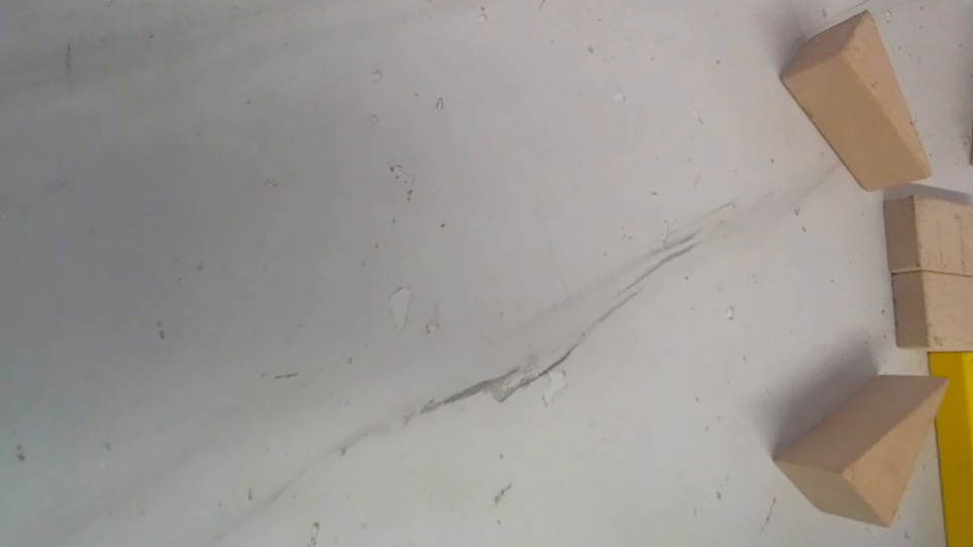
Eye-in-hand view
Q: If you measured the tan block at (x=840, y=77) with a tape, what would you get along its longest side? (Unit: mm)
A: That's around 66 mm.
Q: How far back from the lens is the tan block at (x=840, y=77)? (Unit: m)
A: It's 0.260 m away.
